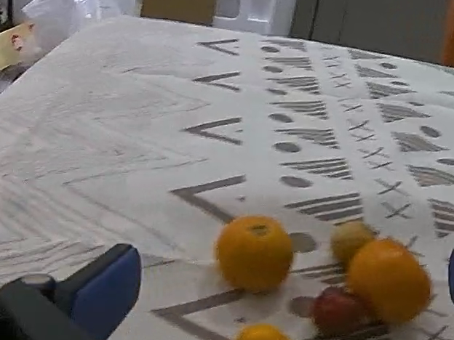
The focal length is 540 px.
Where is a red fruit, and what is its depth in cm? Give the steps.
Pixel: (337, 311)
Edges: (316, 325), (357, 297)
Apparent size = sqrt((357 - 316)^2 + (325 - 297)^2) = 50 px
Actual size ≈ 2.3 cm
Distance from the camera = focal length * actual size / apparent size = 540 * 2.3 / 50 = 24.8 cm
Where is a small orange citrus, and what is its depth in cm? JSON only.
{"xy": [385, 274], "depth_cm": 24.3}
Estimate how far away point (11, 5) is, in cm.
171.2
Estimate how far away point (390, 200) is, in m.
0.34
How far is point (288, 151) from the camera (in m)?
0.37
